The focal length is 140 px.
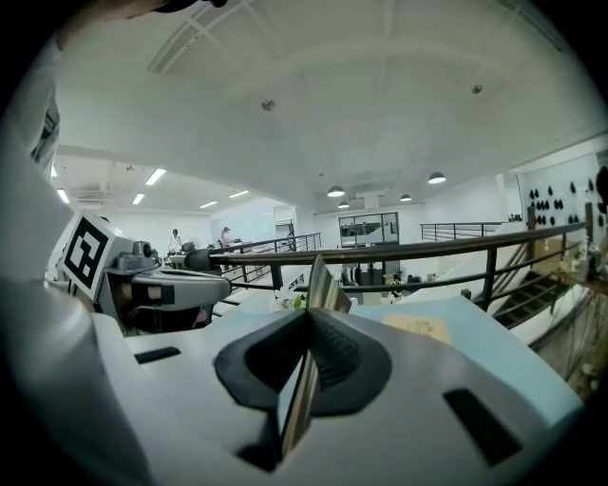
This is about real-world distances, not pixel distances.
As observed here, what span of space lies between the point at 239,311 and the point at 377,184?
22.062 feet

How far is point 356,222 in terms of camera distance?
22.777 ft

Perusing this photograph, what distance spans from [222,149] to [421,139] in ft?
15.191

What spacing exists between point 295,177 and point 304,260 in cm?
418.3

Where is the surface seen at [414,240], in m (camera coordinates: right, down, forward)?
(5.026, 0.098, 5.862)

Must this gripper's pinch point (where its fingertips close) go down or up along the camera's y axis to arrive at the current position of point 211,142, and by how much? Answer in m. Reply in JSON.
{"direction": "up", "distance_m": 1.559}

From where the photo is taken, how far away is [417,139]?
276.6 centimetres

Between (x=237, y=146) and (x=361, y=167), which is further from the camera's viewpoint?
(x=361, y=167)

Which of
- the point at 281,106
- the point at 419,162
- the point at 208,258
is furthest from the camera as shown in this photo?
the point at 419,162

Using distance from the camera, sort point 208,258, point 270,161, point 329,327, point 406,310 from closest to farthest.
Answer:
point 329,327 < point 406,310 < point 208,258 < point 270,161

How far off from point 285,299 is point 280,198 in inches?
149.99

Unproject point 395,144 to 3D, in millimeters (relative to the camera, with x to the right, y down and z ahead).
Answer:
(2393, -2575, 3147)

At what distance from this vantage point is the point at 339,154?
3.707 metres

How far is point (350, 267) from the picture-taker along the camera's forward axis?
7.413 metres

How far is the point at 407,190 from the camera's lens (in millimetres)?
5689

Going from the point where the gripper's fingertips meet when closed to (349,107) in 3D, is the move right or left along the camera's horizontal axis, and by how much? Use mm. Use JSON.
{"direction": "right", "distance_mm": 798}

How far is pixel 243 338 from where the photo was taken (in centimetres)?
6.0

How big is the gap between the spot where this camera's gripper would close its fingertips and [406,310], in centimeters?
65.5

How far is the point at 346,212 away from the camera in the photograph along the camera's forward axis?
22.832 feet

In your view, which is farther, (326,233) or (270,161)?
(326,233)

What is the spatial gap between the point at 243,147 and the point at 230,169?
21.64 inches

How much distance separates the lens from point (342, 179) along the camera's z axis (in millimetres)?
5315

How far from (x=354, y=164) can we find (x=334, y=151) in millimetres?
1049

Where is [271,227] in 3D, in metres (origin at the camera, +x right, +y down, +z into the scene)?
(-1.427, -0.435, 5.402)

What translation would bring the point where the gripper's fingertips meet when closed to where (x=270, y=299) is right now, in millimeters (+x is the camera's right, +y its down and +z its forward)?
(-222, 315, 703)

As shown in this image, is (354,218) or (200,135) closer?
(200,135)

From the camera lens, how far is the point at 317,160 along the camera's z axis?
3988 mm
